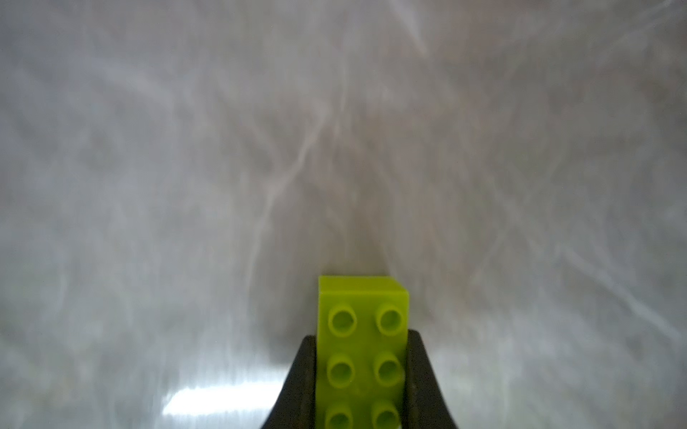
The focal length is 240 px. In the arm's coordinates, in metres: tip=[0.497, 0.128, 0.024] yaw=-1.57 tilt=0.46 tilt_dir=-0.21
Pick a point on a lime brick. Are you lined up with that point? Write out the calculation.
Lime brick: pixel (363, 326)
Where the gripper would land: (343, 351)
Offset right in the image ≈ 0.005 m
Offset up in the image ≈ 0.016 m
Image right, in the arm's axes = (cos(yaw), sin(yaw)) = (cos(-1.57), sin(-1.57)) = (0.001, -1.000)
Image up, in the arm's axes = (-sin(yaw), cos(yaw)) = (1.000, 0.001)
Move = offset right × image right + offset up × image up = 0.005 × (0.001, -1.000) + 0.016 × (1.000, 0.001) = (0.016, -0.005) m
New position = tip + move = (0.497, 0.128) + (0.016, -0.005) = (0.513, 0.123) m
Distance to move = √(0.016² + (-0.005)²) = 0.017 m
Lined up (within 0.02 m)? 0.017 < 0.02, so yes
